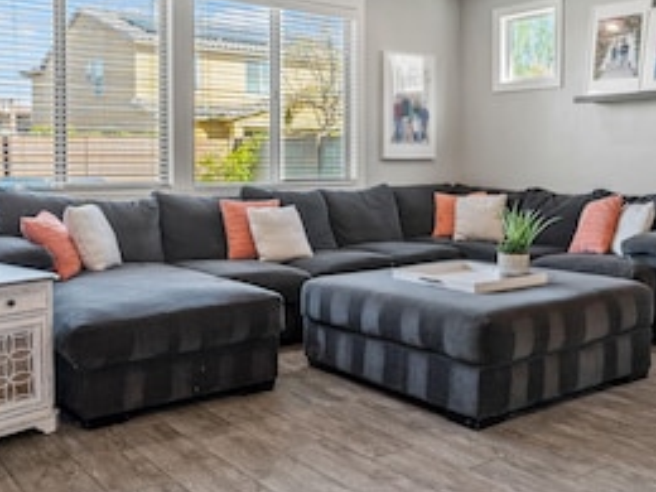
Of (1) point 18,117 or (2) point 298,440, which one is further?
(1) point 18,117

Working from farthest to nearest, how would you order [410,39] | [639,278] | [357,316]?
[410,39] → [639,278] → [357,316]

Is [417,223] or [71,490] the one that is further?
[417,223]

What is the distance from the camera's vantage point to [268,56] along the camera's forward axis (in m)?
5.84

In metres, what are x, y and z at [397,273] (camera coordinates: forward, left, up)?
(4.12, -0.37, -0.13)

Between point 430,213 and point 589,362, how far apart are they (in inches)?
112

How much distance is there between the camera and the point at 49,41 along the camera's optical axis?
190 inches

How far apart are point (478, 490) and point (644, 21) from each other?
4.01 metres

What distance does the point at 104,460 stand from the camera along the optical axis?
3.07 meters

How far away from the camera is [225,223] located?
5159 mm

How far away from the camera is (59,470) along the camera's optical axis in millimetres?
2979

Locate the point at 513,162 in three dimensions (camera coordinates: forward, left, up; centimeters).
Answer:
(664, -161, 74)

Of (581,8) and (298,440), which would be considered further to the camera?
(581,8)

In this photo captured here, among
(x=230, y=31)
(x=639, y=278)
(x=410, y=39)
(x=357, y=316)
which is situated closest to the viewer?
(x=357, y=316)

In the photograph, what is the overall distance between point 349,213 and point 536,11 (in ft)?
7.71

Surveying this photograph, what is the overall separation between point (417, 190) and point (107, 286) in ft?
10.6

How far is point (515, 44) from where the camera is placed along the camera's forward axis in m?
6.52

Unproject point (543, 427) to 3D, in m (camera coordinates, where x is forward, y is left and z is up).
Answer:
(3.36, -0.91, -0.75)

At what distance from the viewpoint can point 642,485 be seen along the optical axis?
2.78 metres

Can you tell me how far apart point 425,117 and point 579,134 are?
1395 millimetres

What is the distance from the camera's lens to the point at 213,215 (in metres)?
5.16

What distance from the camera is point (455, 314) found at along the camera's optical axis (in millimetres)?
3366

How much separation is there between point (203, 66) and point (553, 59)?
112 inches
